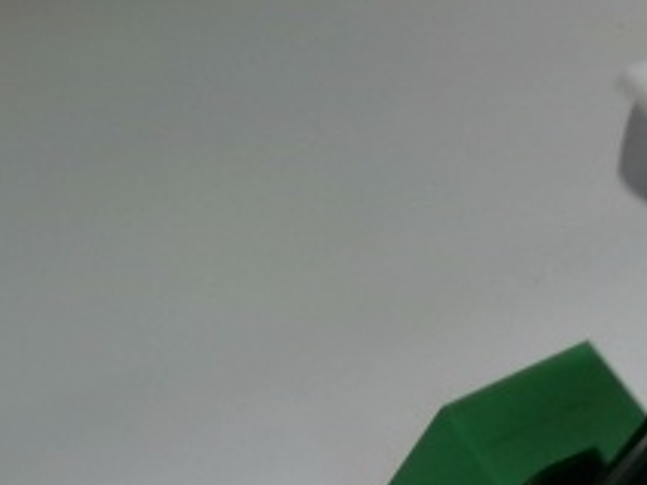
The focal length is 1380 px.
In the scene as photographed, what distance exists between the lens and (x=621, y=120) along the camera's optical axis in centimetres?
52.1

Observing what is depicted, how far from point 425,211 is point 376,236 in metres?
0.02

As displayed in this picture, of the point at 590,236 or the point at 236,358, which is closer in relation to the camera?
the point at 236,358

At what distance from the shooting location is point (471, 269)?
47.6 centimetres

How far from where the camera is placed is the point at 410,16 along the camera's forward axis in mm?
531

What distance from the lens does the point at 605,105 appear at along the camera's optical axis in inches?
20.61

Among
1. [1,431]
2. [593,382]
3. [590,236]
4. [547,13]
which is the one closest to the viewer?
[593,382]

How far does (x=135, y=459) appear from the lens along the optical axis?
1.391 feet

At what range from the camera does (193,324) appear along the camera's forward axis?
17.77 inches

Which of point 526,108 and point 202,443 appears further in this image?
point 526,108

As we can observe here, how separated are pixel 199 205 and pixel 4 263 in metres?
0.07

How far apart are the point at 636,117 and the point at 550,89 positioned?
0.28 meters

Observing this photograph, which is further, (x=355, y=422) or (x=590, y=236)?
(x=590, y=236)

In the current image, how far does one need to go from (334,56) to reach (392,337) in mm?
117

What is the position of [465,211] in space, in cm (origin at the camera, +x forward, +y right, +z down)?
(48.9, 4.9, -1.1)

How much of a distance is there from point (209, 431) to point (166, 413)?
15 mm

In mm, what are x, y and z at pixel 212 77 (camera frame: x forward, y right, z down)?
(505, -41, -60)

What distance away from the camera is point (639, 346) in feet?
1.55

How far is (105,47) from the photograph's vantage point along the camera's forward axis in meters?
0.51

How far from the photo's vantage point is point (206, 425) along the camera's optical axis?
433 mm

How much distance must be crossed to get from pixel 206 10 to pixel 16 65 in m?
0.07

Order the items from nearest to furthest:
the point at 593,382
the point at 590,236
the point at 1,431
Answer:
the point at 593,382, the point at 1,431, the point at 590,236

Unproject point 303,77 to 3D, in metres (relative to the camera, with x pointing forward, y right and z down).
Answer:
(0.510, -0.007, -0.060)
